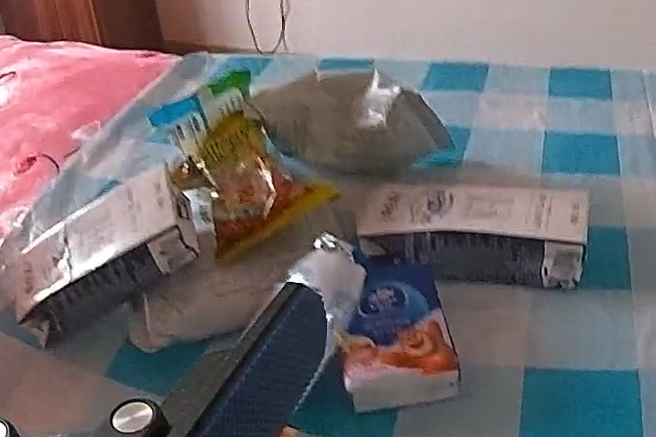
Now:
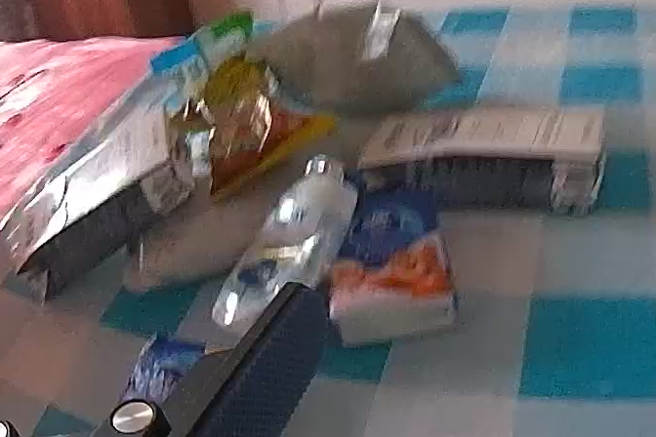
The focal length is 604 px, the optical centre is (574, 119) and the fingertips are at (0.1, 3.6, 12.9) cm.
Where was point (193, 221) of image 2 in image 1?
[199, 283]
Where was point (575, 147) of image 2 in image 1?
[564, 229]
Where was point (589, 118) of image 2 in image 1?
[575, 199]
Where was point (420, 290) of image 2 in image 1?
[428, 368]
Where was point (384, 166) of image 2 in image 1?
[382, 236]
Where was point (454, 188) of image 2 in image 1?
[450, 262]
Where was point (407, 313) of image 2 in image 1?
[416, 386]
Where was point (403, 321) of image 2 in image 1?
[412, 393]
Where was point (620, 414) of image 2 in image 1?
out of view
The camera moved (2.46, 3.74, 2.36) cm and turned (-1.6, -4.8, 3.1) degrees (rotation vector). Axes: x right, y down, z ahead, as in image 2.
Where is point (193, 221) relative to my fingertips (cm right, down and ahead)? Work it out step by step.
Match in image 1: (199, 283)
Lens distortion: noticeable, but triangulation still works here
With the camera's turn undone = (199, 283) rotated by (1.6, 4.8, -3.1) degrees = (276, 276)
Shift in x = 276 - 193 = 83 px
Pixels from centre = 276 - 574 = -298 px
Depth = (focal length · move right - pixels from centre · move ahead) / shift = (604 · 2.46 - (-298) · 2.36) / 83 = (1485.84 - (-703.28)) / 83 = 2189.12 / 83 = 26.4 cm
Right of the camera ≈ -19.7 cm
Down from the camera ≈ 5.3 cm
Offset = (right, down, depth) - fingertips = (-19.7, 5.3, 26.4) - (0.1, 3.6, 12.9) = (-19.8, 1.7, 13.5) cm
Between the fingers? no
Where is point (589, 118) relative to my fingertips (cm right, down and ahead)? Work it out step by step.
Match in image 1: (575, 199)
Lens distortion: small
With the camera's turn undone = (575, 199) rotated by (1.6, 4.8, -3.1) degrees = (629, 181)
Shift in y = 181 - 118 = 63 px
Pixels from centre = 181 - 119 = 62 px
Depth = (focal length · move down - pixels from centre · move ahead) / shift = (604 · 3.74 - 62 · 2.36) / 63 = (2258.96 - 146.32) / 63 = 2112.64 / 63 = 33.5 cm
Right of the camera = (x - centre x) · depth / focal length = (589 - 574) · 33.5 / 604 = 0.8 cm
Down from the camera = (y - centre y) · depth / focal length = (118 - 119) · 33.5 / 604 = -0.1 cm
Offset = (right, down, depth) - fingertips = (0.8, -0.1, 33.5) - (0.1, 3.6, 12.9) = (0.7, -3.7, 20.6) cm
Between the fingers? no
